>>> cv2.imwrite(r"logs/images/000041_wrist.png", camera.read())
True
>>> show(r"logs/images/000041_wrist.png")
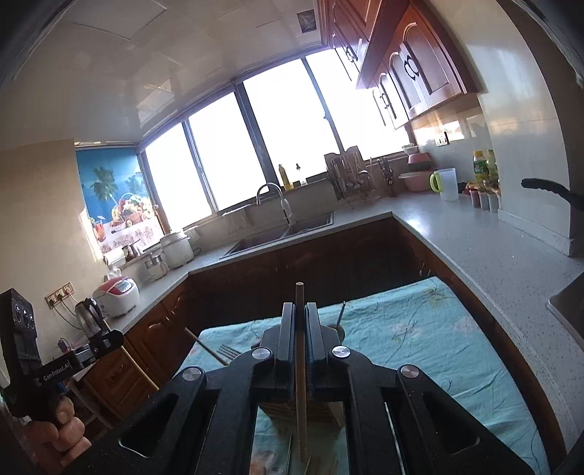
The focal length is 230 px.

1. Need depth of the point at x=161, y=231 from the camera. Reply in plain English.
2.165 m from the camera.
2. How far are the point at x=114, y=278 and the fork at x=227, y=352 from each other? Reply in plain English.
About 1.101 m, straight-line.
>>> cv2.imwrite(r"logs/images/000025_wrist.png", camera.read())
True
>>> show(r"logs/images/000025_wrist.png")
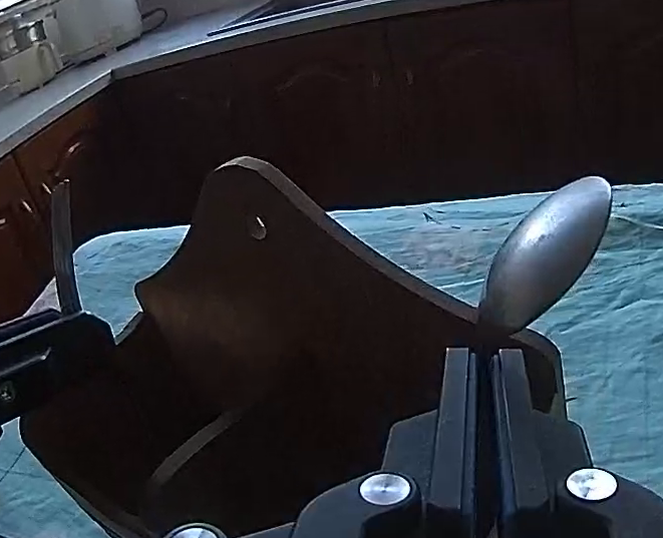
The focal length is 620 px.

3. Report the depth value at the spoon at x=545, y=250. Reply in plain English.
Roughly 0.118 m from the viewpoint.
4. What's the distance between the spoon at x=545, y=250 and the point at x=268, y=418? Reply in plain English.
approx 0.080 m
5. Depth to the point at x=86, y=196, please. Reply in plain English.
1.346 m.
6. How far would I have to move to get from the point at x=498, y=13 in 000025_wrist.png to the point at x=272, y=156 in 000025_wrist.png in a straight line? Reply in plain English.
0.595 m or so.
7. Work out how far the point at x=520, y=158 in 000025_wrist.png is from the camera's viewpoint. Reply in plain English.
Maybe 1.154 m.
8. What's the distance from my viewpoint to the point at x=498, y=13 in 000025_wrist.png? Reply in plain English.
I'd say 1.002 m.
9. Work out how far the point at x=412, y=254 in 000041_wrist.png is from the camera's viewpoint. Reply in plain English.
Depth: 0.948 m.
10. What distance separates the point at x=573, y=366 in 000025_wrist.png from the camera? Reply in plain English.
I'd estimate 0.298 m.
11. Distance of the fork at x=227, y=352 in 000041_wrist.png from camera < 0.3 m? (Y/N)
N.
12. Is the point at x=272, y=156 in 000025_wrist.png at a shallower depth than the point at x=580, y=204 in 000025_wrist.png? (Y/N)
N.
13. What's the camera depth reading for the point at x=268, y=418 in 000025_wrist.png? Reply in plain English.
Maybe 0.154 m.
